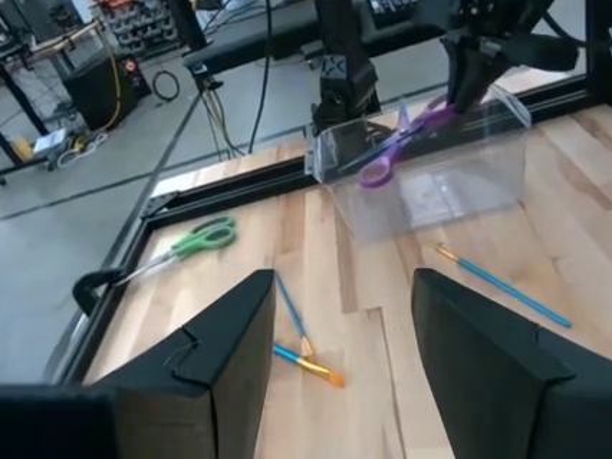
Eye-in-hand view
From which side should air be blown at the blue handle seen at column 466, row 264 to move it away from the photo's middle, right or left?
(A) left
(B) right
A
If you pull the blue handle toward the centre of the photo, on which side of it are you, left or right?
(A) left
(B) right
A
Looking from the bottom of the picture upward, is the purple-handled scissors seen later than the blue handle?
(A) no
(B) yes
B
